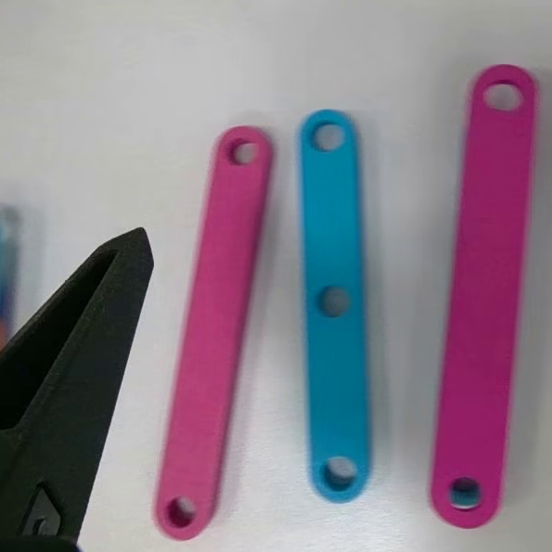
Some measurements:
<question>width of the blue strip @ column 338, row 358?</question>
<answer>0.018 m</answer>
<question>I'm curious how long the blue strip @ column 338, row 358 is.</question>
<answer>0.117 m</answer>
